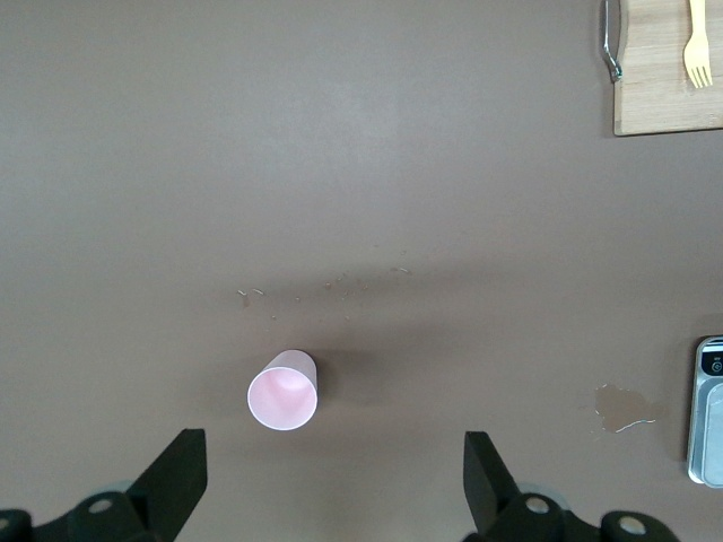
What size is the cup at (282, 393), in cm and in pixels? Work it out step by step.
True size ≈ 8.8 cm
Edge pixels: (282, 352), (282, 429)
Size in pixels = 429 − 352 = 77 px
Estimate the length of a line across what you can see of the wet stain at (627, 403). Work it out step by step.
True size ≈ 6.6 cm
Edge pixels: (596, 413), (645, 398)
Size in pixels = √((645 − 596)² + (413 − 398)²) = 51 px
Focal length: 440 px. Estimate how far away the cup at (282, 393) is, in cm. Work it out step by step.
Distance = focal length × true size / size in pixels = 440 × 8.8 / 77 = 50.3 cm
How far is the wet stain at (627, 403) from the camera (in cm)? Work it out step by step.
Distance = focal length × true size / size in pixels = 440 × 6.6 / 51 = 56.9 cm
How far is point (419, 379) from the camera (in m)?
0.564
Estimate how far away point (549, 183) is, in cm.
51.8
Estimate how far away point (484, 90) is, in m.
0.498
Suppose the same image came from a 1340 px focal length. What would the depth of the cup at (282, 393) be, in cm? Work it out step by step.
Distance = focal length × true size / size in pixels = 1340 × 8.8 / 77 = 153.1 cm
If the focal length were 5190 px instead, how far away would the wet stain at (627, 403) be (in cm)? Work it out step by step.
Distance = focal length × true size / size in pixels = 5190 × 6.6 / 51 = 671.6 cm
